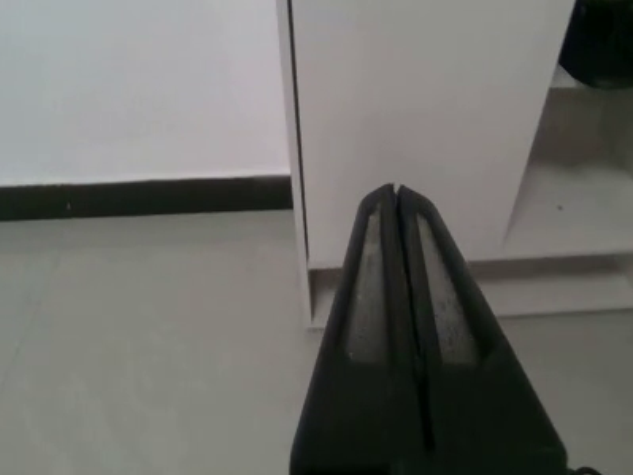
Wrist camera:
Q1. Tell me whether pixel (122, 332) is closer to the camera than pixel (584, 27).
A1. no

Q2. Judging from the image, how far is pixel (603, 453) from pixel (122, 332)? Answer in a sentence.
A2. My estimate is 66.0cm.

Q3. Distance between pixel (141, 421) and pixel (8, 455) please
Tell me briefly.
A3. Approximately 15.8cm.

